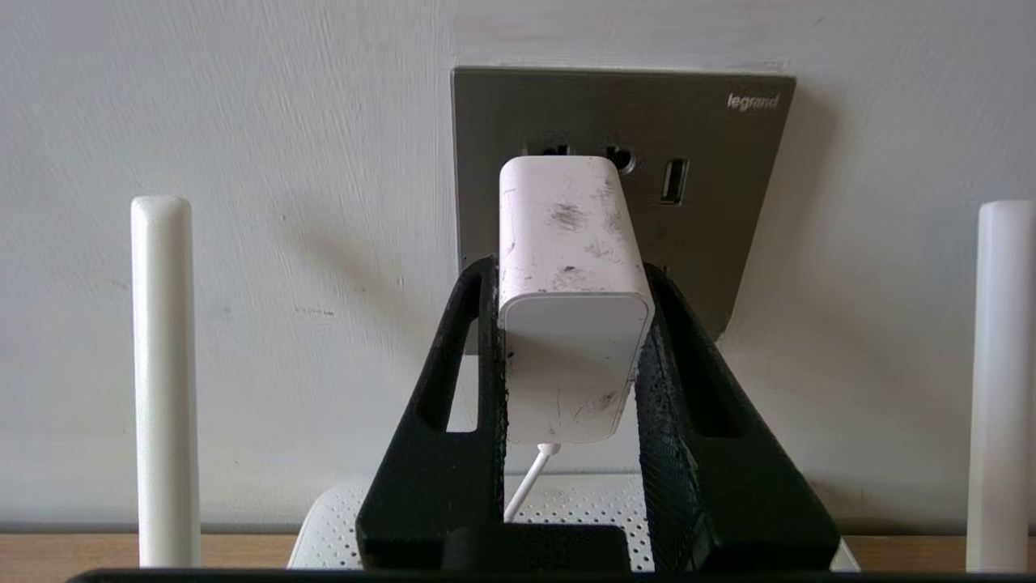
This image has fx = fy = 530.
How wide is the white adapter, so I know how far to open the claw?
Maybe 2.8 cm.
Compare the depth of the white adapter and the white router; which is closer to the camera?
The white adapter.
Report the longest visible dimension of the white adapter.
Approximately 6.7 cm.
How far is the dark grey wall socket to the white adapter?
6.4 cm or so.
